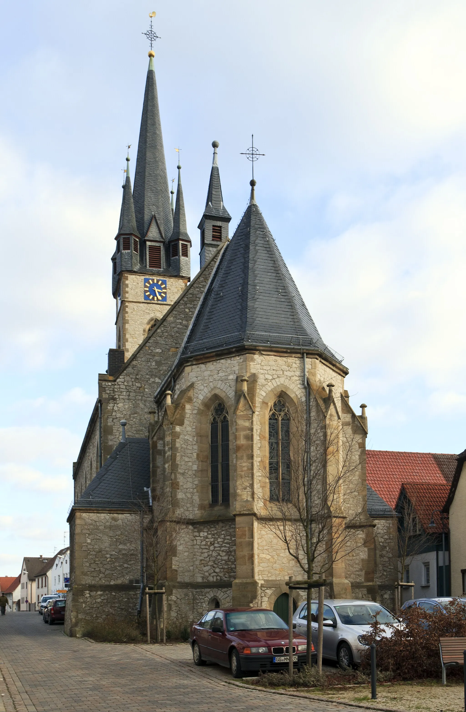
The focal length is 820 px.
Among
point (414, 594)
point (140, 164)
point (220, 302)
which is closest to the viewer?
point (220, 302)

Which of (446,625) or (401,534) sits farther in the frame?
(401,534)

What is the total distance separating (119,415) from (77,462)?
65.4 feet

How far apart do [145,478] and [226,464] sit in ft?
16.5

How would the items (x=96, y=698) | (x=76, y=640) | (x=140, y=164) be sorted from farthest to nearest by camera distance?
(x=140, y=164) → (x=76, y=640) → (x=96, y=698)

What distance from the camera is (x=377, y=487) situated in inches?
1518

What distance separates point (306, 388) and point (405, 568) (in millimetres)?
8440

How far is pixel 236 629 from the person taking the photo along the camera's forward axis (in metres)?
15.2

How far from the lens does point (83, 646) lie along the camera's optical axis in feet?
70.0

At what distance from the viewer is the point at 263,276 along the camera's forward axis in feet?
90.4

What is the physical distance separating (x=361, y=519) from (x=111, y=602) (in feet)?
27.9

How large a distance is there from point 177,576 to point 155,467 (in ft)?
13.3

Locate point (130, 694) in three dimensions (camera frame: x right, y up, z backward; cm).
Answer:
(-158, -520, -1252)

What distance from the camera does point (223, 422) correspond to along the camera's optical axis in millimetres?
25578

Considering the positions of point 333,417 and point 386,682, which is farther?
point 333,417

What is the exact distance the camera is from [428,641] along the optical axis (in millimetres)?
13914

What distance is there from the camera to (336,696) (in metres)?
12.4

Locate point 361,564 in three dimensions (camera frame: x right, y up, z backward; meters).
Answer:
(4.11, -6.66, -26.08)

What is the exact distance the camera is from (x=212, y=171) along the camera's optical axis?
48.1 m

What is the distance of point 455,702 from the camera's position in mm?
11633

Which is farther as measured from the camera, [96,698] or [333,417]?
[333,417]

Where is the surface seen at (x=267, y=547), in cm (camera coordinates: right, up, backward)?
(99, -555, -2366)

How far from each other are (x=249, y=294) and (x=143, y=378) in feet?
33.7
